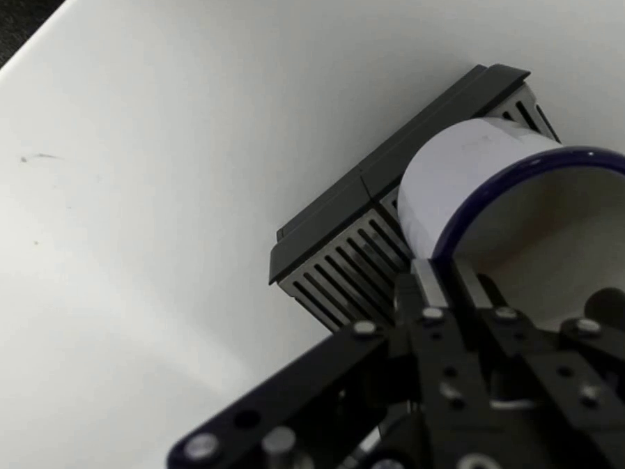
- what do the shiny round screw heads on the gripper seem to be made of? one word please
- metal
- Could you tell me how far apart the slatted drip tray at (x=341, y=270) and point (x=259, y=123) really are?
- From the slatted drip tray at (x=341, y=270) to point (x=259, y=123) it is 10.7 cm.
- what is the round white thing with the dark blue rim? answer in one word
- cup
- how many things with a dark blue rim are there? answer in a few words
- just one
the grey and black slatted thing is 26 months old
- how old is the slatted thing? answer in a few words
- 26 months
